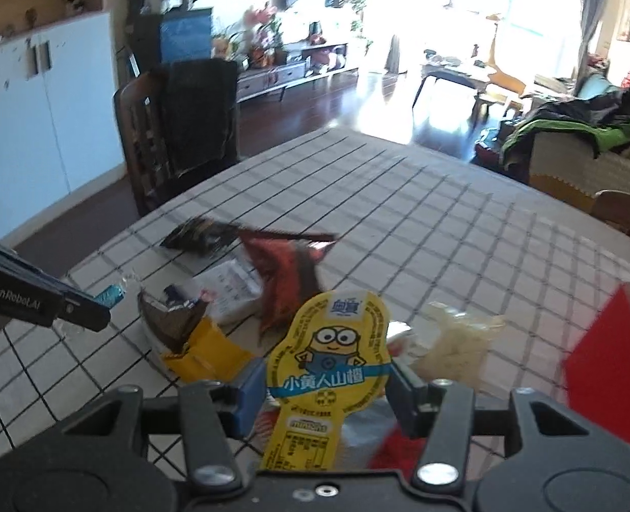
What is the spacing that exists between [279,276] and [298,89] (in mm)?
3505

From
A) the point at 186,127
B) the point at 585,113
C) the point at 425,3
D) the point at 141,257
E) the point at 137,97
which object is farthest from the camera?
the point at 425,3

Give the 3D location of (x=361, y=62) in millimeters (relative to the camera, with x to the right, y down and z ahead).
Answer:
(516, -2227, 3937)

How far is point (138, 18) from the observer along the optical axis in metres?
1.733

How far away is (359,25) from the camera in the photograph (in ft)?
12.232

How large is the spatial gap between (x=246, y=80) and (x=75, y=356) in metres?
2.669

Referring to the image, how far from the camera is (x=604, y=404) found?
0.208 m

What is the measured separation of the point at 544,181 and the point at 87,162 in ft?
7.903

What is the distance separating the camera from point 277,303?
29.7 cm

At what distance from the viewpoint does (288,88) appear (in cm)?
335.3

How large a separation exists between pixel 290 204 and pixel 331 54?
3.534m

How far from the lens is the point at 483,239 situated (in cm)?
45.0

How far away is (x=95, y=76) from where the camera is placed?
1.539 m

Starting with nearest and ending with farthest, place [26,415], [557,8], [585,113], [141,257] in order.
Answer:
[26,415]
[141,257]
[585,113]
[557,8]

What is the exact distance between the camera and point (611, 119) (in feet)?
4.754

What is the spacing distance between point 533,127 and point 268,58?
2071mm

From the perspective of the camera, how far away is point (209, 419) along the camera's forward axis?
2.91 inches

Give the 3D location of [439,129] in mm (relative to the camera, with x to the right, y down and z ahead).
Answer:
(1055, -1101, 3018)

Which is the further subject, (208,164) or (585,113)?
(585,113)

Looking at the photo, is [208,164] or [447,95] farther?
[447,95]

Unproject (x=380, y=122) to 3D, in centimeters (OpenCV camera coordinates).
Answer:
(53.8, -112.2, 300.3)

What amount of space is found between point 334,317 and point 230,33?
3106 millimetres

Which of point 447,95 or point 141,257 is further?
point 447,95
